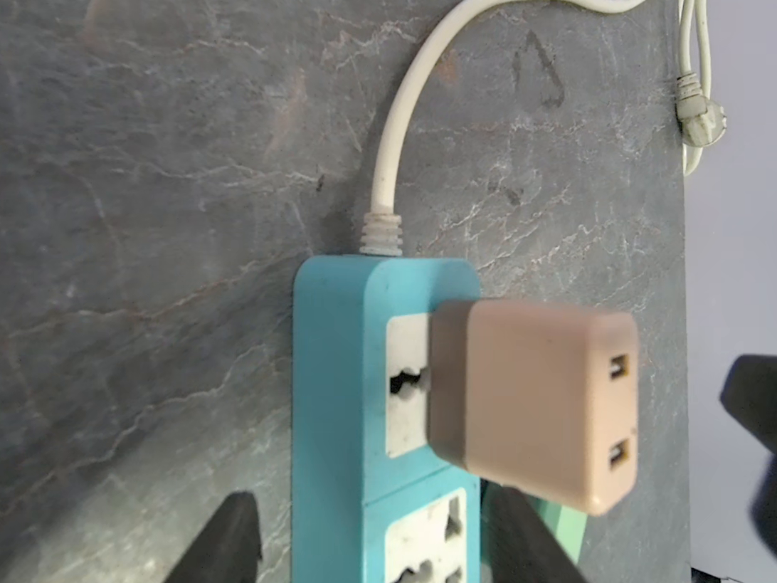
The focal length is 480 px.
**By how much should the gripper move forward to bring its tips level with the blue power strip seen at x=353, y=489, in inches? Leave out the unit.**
0.8

